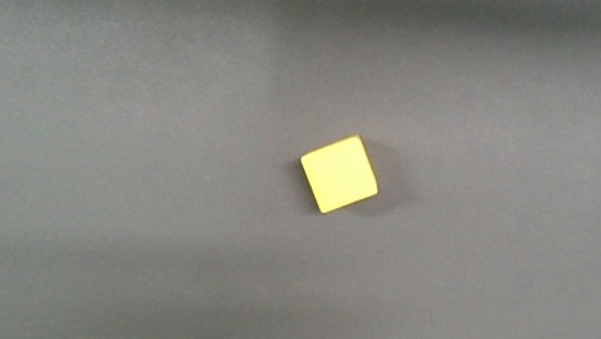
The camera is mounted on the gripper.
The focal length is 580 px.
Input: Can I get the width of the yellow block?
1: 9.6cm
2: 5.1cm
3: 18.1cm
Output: 2
